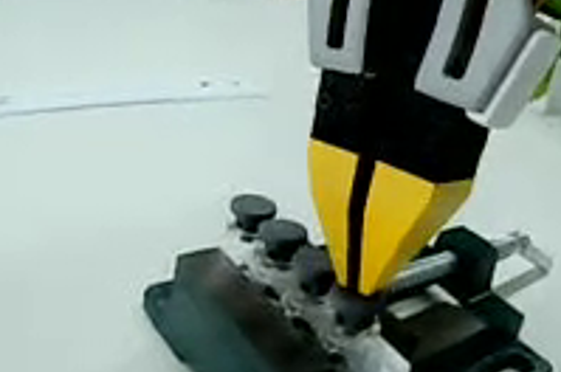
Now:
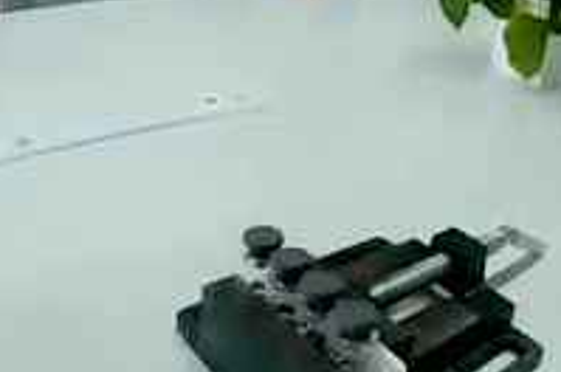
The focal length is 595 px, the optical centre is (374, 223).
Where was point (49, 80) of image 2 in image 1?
[39, 47]
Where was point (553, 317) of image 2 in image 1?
[560, 336]
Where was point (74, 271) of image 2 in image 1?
[37, 234]
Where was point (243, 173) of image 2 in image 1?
[233, 156]
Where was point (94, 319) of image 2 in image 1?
[52, 287]
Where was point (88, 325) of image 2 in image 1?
[44, 292]
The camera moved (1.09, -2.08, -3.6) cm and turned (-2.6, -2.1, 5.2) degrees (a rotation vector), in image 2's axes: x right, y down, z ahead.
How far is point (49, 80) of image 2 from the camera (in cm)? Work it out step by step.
Match in image 1: (39, 47)
Lens distortion: too large to triangulate
Estimated depth: about 60.6 cm
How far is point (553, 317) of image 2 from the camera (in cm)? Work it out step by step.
Match in image 1: (560, 336)
Lens distortion: too large to triangulate
Estimated depth: about 36.3 cm
